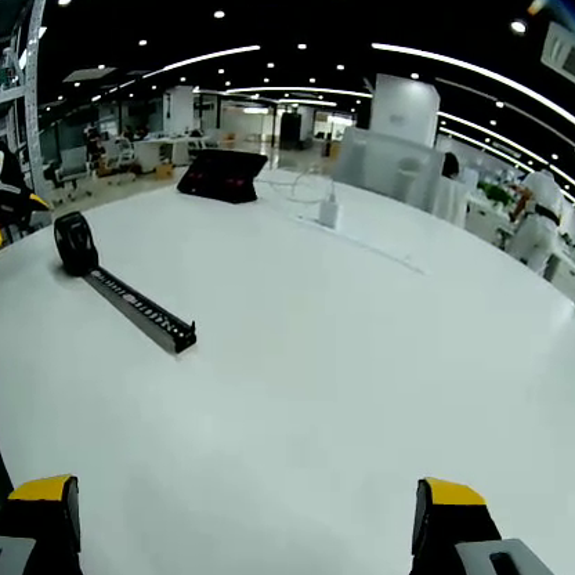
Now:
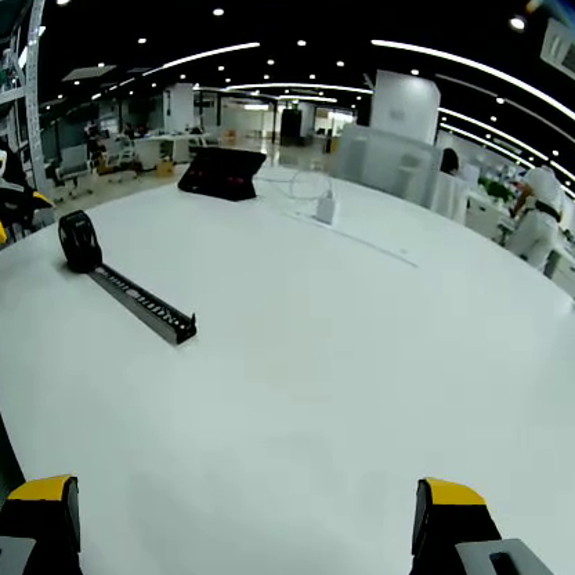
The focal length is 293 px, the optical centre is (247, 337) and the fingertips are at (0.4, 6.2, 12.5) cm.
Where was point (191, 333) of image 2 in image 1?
[190, 341]
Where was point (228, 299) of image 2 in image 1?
[228, 305]
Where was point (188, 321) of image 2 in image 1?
[187, 329]
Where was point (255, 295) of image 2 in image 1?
[256, 300]
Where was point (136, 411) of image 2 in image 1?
[133, 422]
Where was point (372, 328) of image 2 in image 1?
[376, 336]
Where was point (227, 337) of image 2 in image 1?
[227, 344]
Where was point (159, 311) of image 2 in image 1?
[157, 318]
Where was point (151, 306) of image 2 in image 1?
[148, 312]
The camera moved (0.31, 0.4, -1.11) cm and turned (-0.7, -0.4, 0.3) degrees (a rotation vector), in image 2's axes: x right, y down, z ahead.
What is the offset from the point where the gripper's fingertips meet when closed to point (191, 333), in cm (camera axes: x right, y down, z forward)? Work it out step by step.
In image 1: (190, 341)
Lens distortion: small
Corrected for the turn = (190, 341) rotated by (0.7, 0.4, -0.3) degrees = (192, 338)
Shift in y = 338 − 333 = 5 px, too small to triangulate
Depth by eye ≈ 27.8 cm
Right of the camera = (x − centre x) × depth / focal length = (191 − 247) × 27.8 / 293 = -5.3 cm
Down from the camera = (y − centre y) × depth / focal length = (333 − 337) × 27.8 / 293 = -0.4 cm
From the fingertips = (right, down, depth) − fingertips = (-5.3, -0.4, 27.8) − (0.4, 6.2, 12.5) = (-5.7, -6.6, 15.3) cm
Would the fingertips close on that exact spot? no
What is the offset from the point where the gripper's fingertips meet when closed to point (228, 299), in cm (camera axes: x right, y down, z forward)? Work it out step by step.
In image 1: (228, 305)
Lens distortion: small
Corrected for the turn = (228, 305) rotated by (0.7, 0.4, -0.3) degrees = (230, 301)
Shift in x = 230 − 228 = 2 px, too small to triangulate
Depth by eye ≈ 33.2 cm
Right of the camera = (x − centre x) × depth / focal length = (228 − 247) × 33.2 / 293 = -2.2 cm
Down from the camera = (y − centre y) × depth / focal length = (299 − 337) × 33.2 / 293 = -4.3 cm
From the fingertips = (right, down, depth) − fingertips = (-2.2, -4.3, 33.2) − (0.4, 6.2, 12.5) = (-2.6, -10.5, 20.7) cm
Would the fingertips close on that exact spot? no
